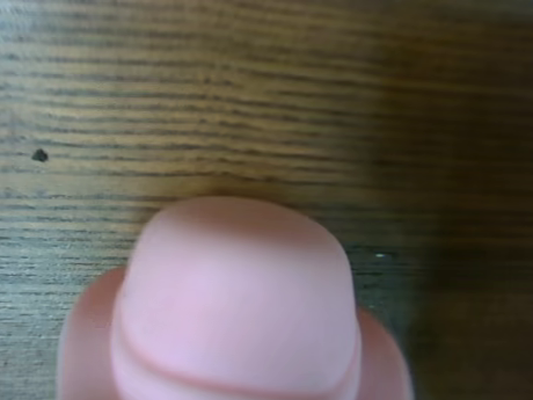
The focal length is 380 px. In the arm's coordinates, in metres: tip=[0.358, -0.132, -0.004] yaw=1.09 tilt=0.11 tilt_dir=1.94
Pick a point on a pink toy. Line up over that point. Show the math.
Pink toy: at (214, 332)
Where the gripper would land: (228, 320)
Gap right in the picture ≈ -0.004 m
Gap up in the picture ≈ 0.027 m (measured in the arm's xy plane; from this camera angle, the point appears below the landing spot)
Picture right, in the arm's axes = (cos(yaw), sin(yaw)) = (cos(1.09), sin(1.09)) = (0.462, 0.887)
Picture up, in the arm's axes = (-sin(yaw), cos(yaw)) = (-0.887, 0.462)
Move = gap right · picture right + gap up · picture up = -0.004 · (0.462, 0.887) + 0.027 · (-0.887, 0.462) = (-0.026, 0.009) m
Target = tip + move = (0.358, -0.132) + (-0.026, 0.009) = (0.332, -0.123) m
Distance to move = √((-0.026)² + 0.009²) = 0.028 m
Lined up already (within 0.02 m)? 0.028 ≥ 0.02, so no
